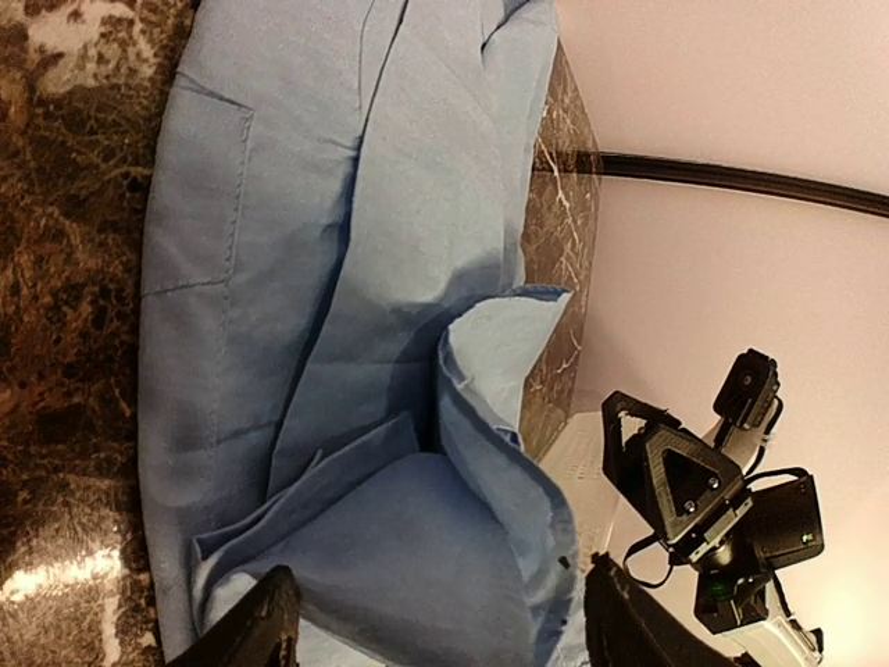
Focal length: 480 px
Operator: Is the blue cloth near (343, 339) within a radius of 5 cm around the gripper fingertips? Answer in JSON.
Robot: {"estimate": false}
